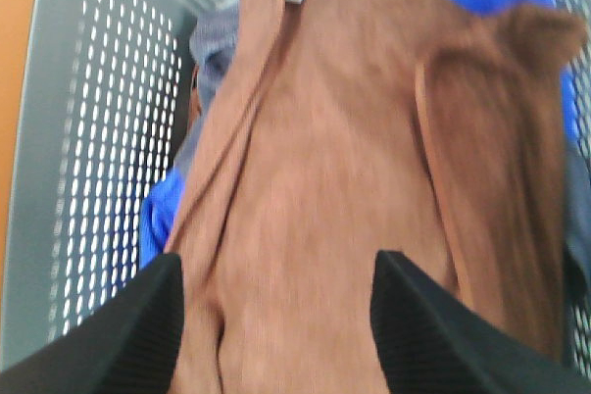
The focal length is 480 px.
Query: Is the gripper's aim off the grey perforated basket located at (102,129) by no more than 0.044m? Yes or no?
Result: No.
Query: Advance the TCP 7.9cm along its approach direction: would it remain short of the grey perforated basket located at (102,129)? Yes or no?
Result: Yes.
